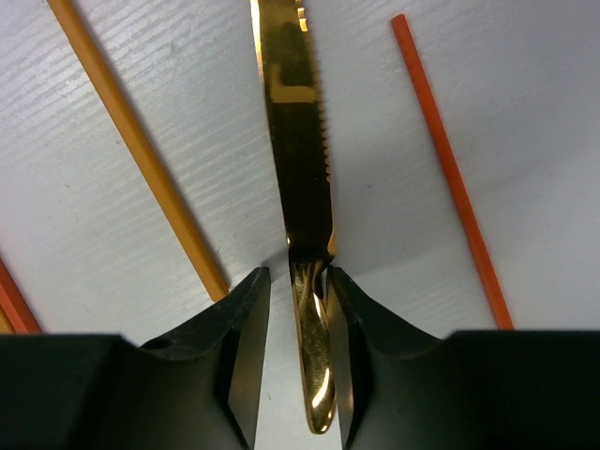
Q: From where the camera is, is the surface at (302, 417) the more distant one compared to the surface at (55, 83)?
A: Yes
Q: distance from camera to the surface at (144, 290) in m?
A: 0.152 meters
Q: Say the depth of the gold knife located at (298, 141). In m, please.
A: 0.124 meters
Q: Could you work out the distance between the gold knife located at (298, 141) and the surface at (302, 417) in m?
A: 0.138 meters
